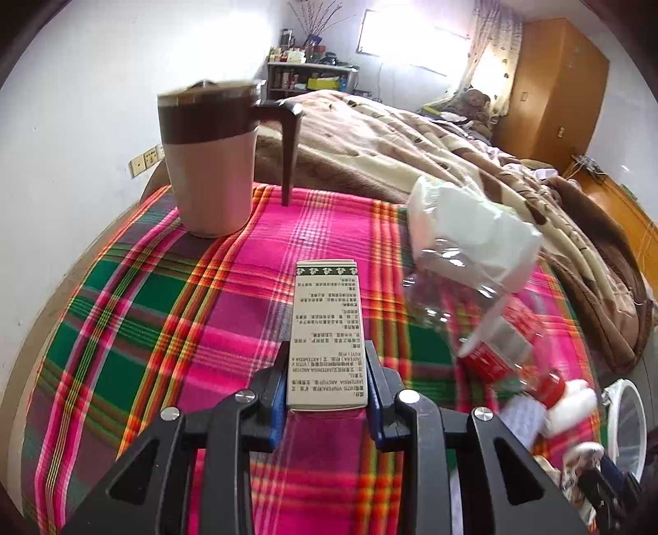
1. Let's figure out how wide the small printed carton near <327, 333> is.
3.0 centimetres.
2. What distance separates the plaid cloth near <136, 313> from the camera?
14.8 centimetres.
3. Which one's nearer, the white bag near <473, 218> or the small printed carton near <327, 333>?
The small printed carton.
